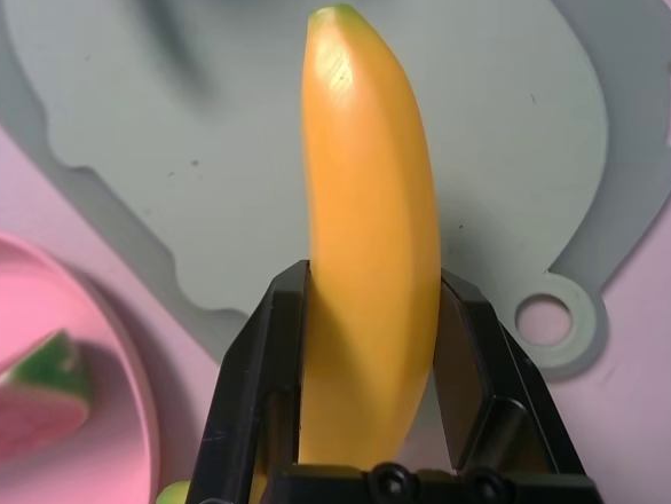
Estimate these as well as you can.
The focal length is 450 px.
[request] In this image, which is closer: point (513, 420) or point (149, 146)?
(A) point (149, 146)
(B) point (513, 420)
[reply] B
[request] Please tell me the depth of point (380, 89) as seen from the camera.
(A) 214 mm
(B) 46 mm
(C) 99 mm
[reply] C
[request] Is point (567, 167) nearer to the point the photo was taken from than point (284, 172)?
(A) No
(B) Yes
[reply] B
